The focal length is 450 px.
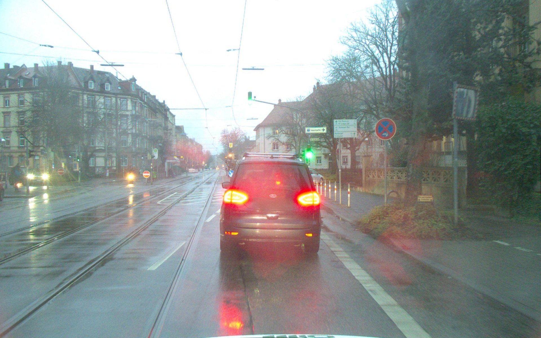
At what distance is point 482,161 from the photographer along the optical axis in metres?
13.6

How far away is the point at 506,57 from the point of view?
16.9 meters

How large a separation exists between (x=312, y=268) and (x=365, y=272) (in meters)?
0.86

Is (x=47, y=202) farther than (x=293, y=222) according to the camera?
Yes

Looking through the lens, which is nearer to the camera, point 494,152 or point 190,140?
point 494,152

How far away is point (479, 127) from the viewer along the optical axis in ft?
44.0

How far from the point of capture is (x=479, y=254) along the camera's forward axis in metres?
8.42

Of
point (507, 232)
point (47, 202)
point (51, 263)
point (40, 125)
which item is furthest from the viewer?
point (40, 125)

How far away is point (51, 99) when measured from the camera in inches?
2012

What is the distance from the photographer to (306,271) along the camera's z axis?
7.42 meters

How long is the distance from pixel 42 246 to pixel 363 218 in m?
8.29

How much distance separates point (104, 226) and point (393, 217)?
776 cm

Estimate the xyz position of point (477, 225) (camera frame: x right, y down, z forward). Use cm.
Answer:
(527, 146, 1184)

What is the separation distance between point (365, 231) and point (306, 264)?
5.02m

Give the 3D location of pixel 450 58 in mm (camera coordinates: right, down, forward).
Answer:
(6805, -3969, 17629)

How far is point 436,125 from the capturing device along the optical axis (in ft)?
52.5

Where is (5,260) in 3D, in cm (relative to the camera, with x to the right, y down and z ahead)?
(-470, 157, 793)

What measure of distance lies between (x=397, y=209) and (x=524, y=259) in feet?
14.6

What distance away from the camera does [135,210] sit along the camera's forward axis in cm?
4199

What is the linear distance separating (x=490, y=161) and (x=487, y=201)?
3.53 m

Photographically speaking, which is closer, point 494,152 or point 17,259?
point 17,259

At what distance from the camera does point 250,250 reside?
7449 millimetres

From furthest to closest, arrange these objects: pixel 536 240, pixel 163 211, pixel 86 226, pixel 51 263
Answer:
pixel 163 211 → pixel 86 226 → pixel 536 240 → pixel 51 263
